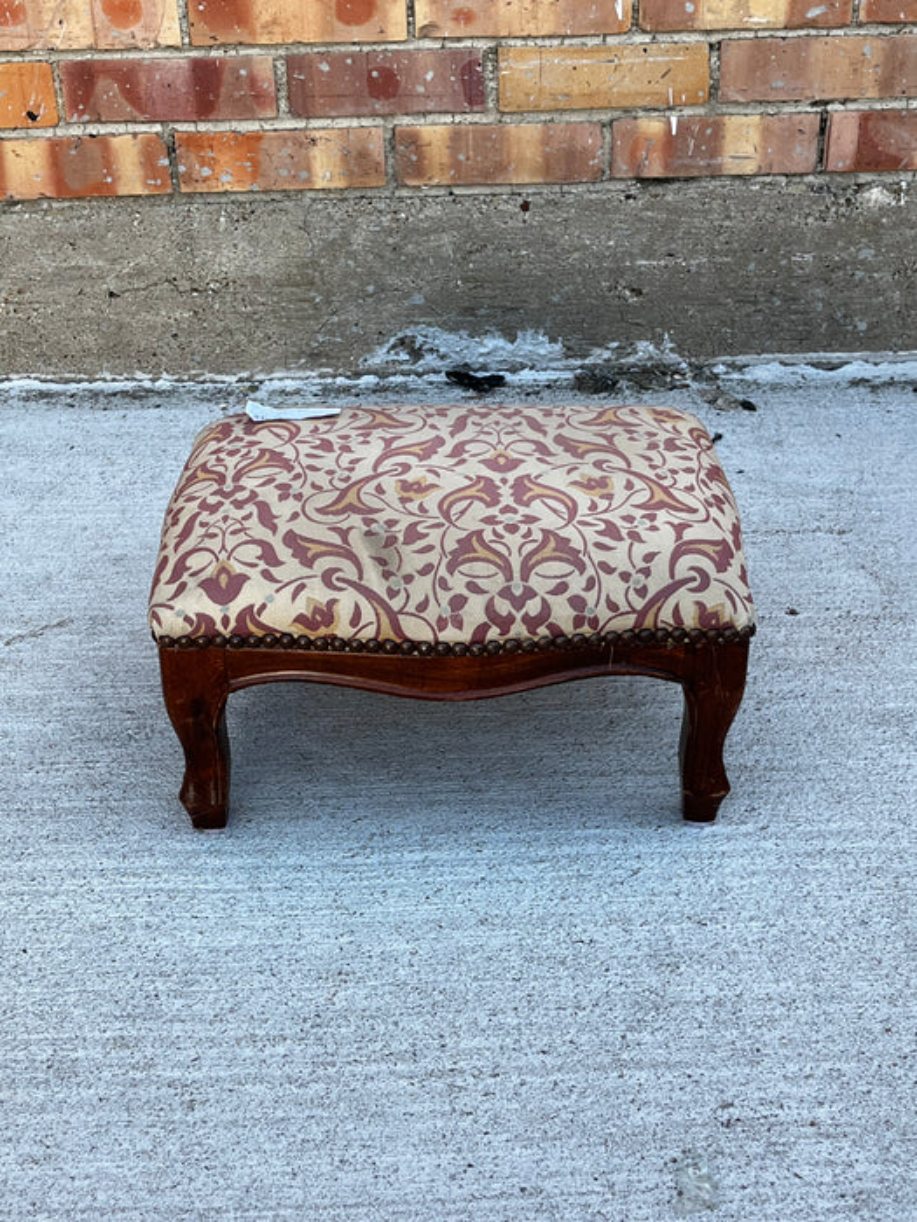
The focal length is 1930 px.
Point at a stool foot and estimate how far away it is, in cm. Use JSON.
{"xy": [710, 725], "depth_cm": 133.9}
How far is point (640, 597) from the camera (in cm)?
128.4
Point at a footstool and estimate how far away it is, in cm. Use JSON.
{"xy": [449, 568], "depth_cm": 129.2}
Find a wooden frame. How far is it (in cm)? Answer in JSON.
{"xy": [448, 678], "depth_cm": 131.1}
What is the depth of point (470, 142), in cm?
201.9
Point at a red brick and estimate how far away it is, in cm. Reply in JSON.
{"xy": [168, 89], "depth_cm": 199.4}
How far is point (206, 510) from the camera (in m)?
1.347
